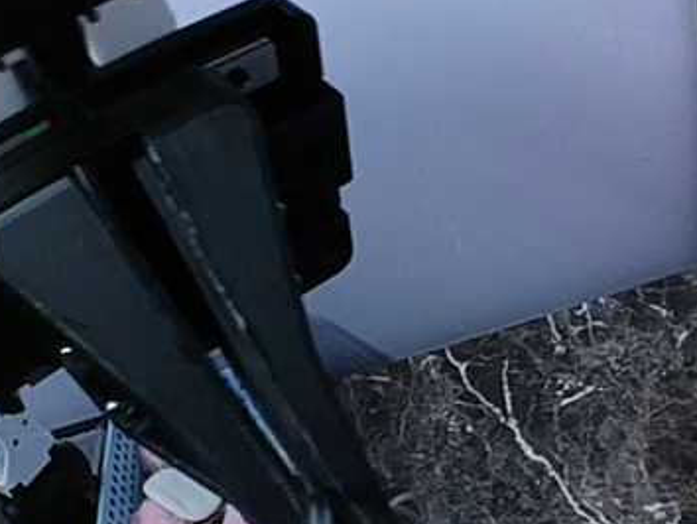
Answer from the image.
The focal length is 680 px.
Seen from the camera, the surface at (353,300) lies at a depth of 74 centimetres.
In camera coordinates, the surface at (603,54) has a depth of 64 centimetres.
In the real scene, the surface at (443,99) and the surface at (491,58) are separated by 6 centimetres, point to point.
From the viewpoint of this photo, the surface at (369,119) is 64 centimetres away.
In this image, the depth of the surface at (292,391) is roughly 10 centimetres.
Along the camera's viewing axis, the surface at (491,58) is 63 centimetres out.
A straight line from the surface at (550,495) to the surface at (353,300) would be 31 centimetres long.
